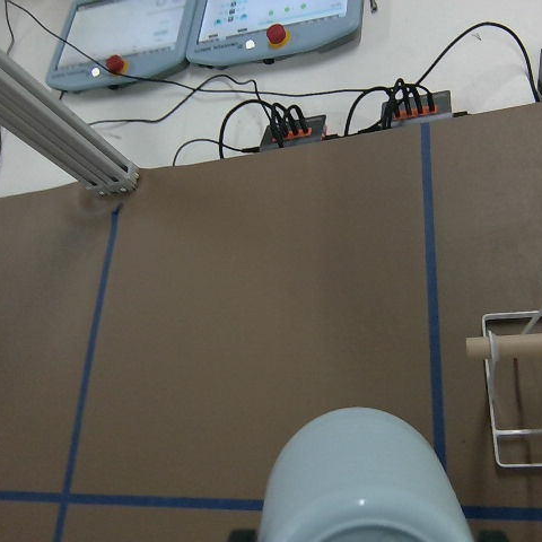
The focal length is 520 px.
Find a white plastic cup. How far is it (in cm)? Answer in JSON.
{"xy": [357, 477], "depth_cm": 14.8}
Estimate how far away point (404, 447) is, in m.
0.167
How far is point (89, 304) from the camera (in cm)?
57.1
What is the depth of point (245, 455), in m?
0.480
